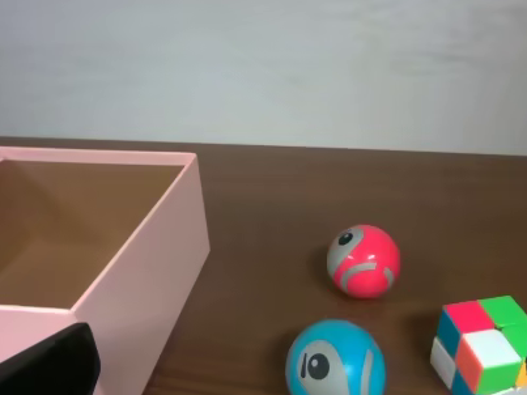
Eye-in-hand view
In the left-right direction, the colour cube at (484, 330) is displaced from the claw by 11.1 centimeters right.
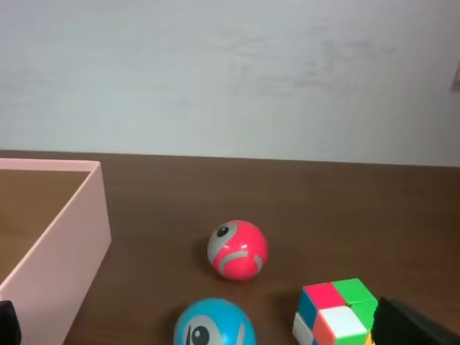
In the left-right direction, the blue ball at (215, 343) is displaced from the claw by 1.8 centimeters right.
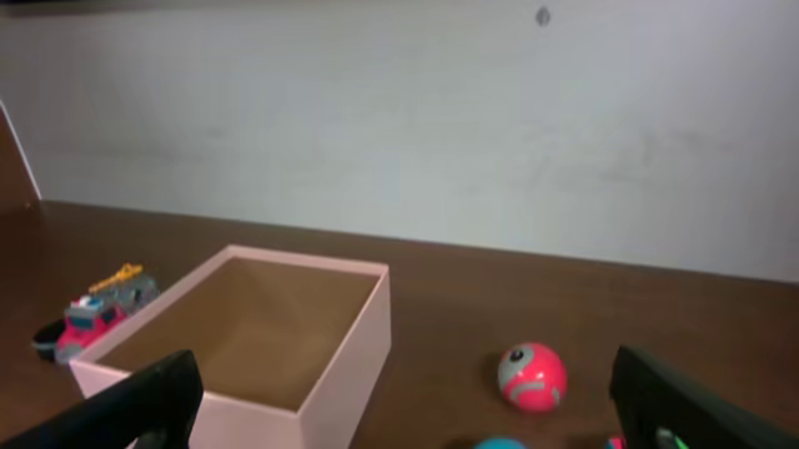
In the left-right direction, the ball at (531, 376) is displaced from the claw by 11.3 centimeters right.
